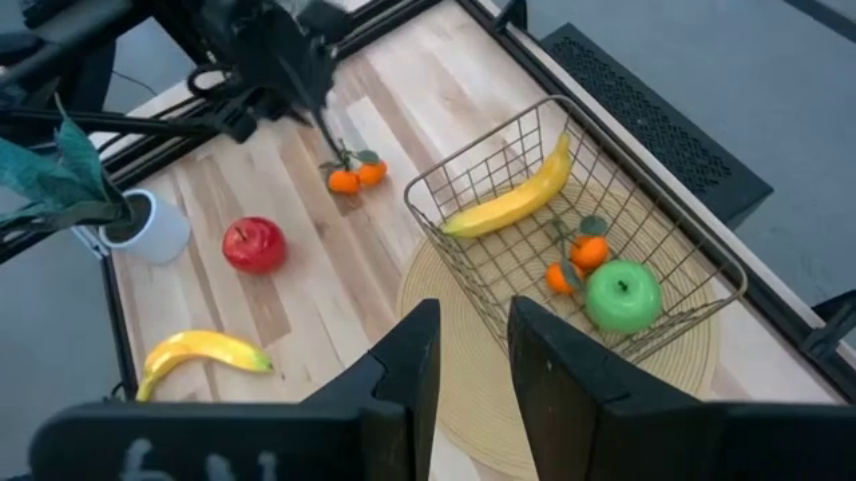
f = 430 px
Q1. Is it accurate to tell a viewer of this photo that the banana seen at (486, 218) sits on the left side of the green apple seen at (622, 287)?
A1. yes

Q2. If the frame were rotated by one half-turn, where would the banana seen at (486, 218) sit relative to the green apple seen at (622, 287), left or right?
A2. right

